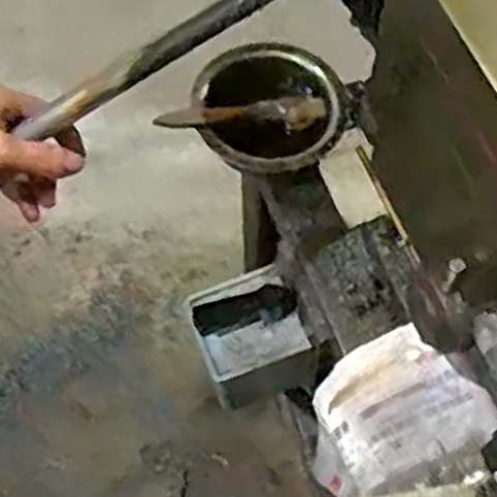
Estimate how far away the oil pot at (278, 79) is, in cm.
72.3
